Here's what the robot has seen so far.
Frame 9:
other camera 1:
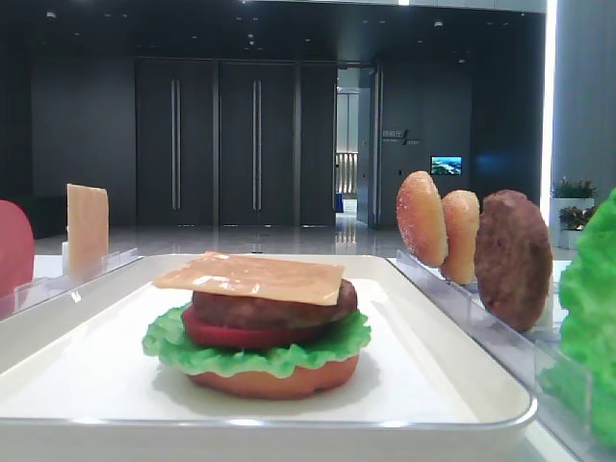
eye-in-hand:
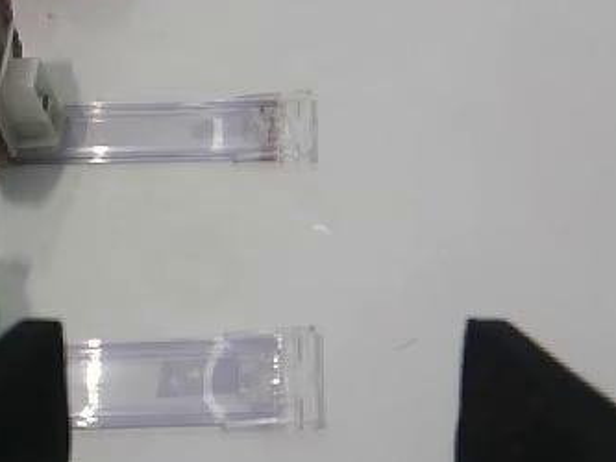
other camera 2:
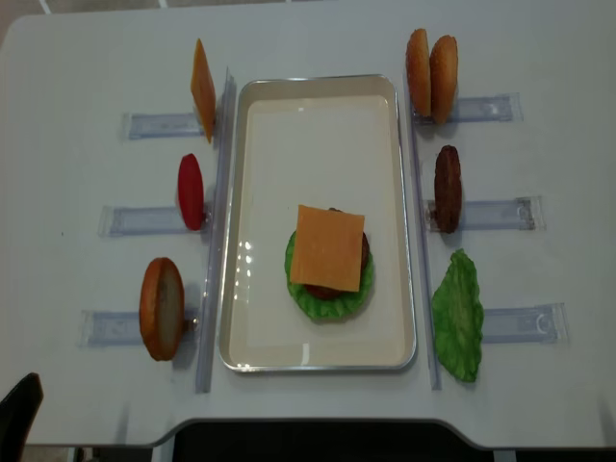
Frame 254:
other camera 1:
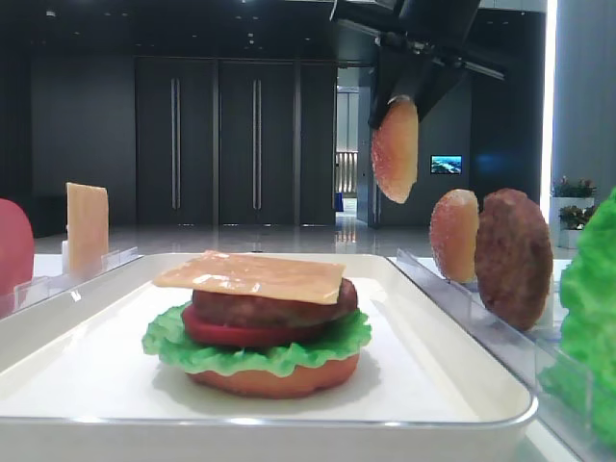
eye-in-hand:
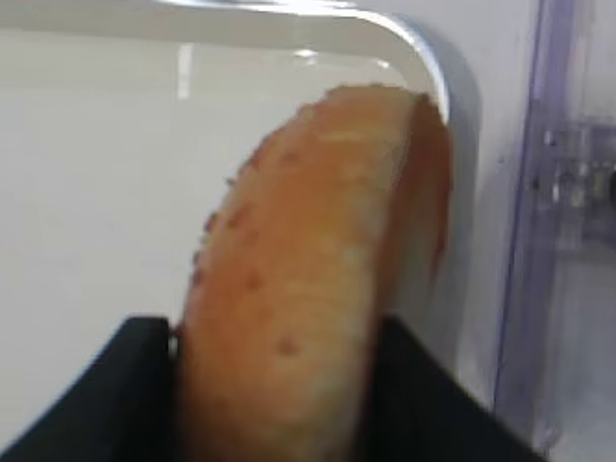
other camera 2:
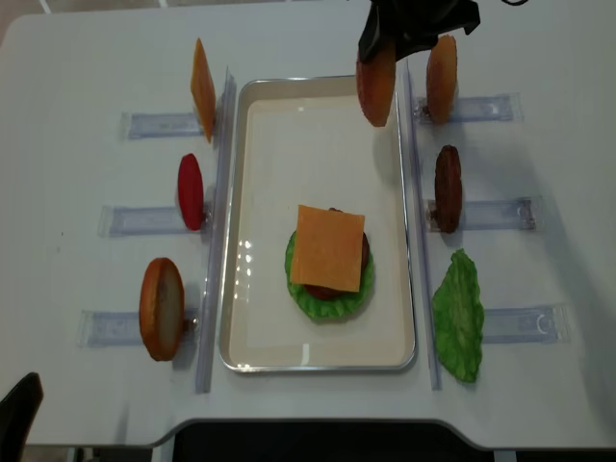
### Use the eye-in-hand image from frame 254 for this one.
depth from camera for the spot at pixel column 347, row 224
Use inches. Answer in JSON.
{"answer_in": 3.9}

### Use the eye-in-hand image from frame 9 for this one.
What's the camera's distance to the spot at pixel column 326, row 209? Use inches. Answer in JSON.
{"answer_in": 15.5}

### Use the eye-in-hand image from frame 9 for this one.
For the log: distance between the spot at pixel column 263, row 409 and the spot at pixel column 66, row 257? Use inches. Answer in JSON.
{"answer_in": 4.4}

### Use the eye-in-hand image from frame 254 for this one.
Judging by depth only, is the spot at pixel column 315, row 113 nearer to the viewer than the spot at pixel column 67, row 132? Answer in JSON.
{"answer": true}

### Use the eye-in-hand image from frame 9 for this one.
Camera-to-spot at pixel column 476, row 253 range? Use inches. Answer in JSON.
{"answer_in": 14.9}

